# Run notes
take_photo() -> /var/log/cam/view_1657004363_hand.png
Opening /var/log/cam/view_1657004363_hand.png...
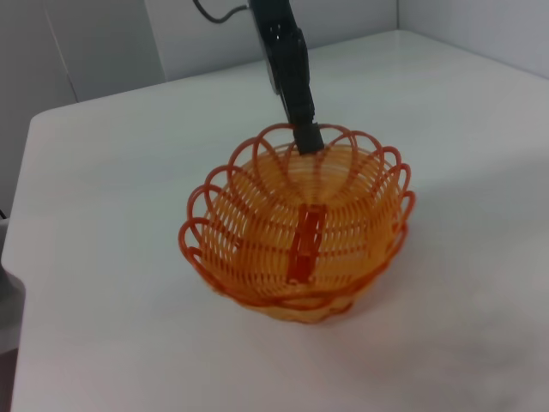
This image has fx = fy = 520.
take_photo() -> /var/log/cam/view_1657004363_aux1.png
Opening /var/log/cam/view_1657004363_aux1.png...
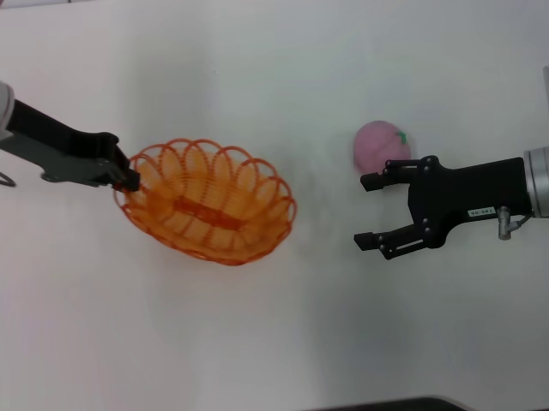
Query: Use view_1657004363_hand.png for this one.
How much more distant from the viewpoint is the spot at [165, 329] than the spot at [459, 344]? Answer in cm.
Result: Roughly 4.4 centimetres.
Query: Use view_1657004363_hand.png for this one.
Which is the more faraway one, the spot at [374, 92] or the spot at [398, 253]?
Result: The spot at [374, 92] is farther.
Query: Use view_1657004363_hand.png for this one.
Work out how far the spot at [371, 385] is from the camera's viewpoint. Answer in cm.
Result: 27.4 centimetres from the camera.
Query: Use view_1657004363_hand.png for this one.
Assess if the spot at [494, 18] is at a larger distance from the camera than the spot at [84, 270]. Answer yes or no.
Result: Yes.
